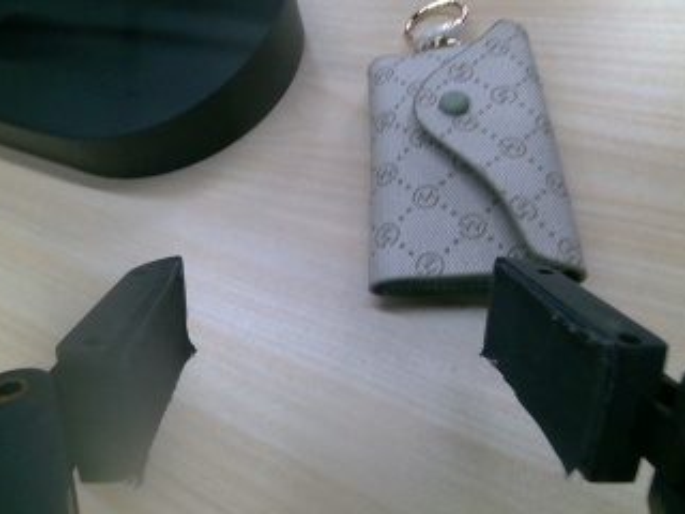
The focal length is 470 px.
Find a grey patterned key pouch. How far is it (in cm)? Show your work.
Position in the image: (469, 202)
Edge pixels: (373, 173), (556, 148)
Size in the image = √((556 - 373)² + (173 - 148)²) = 185 px
Real size ≈ 6.0 cm
Distance = focal length · real size / size in the image = 470 · 6.0 / 185 = 15.2 cm
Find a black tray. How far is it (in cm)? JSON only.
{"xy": [118, 86], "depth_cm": 25.1}
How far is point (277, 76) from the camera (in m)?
0.213
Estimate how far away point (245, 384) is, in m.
0.163
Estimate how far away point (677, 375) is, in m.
0.134
